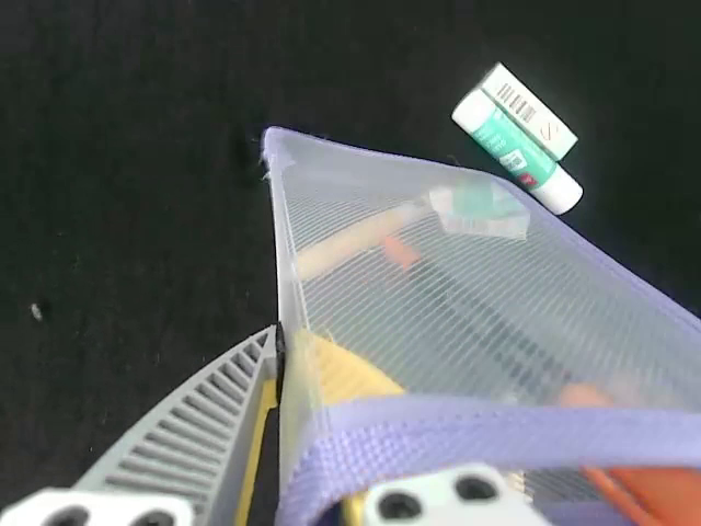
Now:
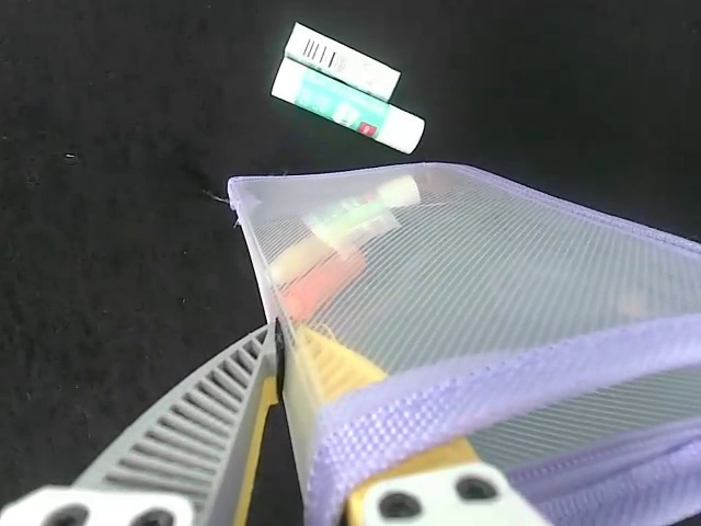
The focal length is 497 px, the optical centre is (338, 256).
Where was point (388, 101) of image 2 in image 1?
[557, 161]
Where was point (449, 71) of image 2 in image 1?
[623, 151]
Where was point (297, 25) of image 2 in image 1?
[500, 67]
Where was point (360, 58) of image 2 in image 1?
[548, 115]
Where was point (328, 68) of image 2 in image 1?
[515, 114]
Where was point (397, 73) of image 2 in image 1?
[574, 138]
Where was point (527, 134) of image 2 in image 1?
[673, 231]
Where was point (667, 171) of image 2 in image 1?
out of view
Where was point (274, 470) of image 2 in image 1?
hidden
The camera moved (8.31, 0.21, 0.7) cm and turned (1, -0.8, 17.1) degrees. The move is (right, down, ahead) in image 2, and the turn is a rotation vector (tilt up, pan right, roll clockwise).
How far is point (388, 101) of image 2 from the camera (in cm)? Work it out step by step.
In image 1: (557, 161)
Lens distortion: small
With the camera's turn undone = (557, 161) rotated by (-1, 0.8, -17.1) degrees = (528, 108)
Parallax in x = 528 − 388 = 140 px
Pixels from centre = 528 − 338 = 190 px
Depth = (focal length × move right − pixels from centre × move ahead) / parallax = (497 × 8.31 − 190 × 0.7) / 140 = (4130.07 − 133) / 140 = 3997.07 / 140 = 28.6 cm
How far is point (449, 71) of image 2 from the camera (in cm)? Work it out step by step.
In image 1: (623, 151)
Lens distortion: small
With the camera's turn undone = (623, 151) rotated by (-1, 0.8, -17.1) degrees = (588, 79)
Parallax in x = 588 − 449 = 139 px
Pixels from centre = 588 − 338 = 250 px
Depth = (focal length × move right − pixels from centre × move ahead) / parallax = (497 × 8.31 − 250 × 0.7) / 139 = (4130.07 − 175) / 139 = 3955.07 / 139 = 28.5 cm
